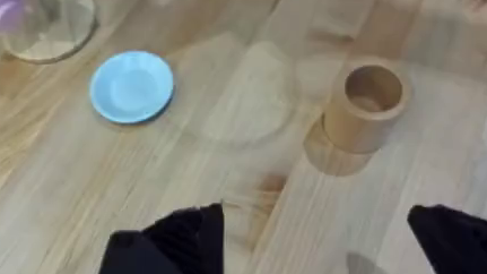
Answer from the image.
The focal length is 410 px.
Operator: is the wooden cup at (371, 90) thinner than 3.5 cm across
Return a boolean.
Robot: false
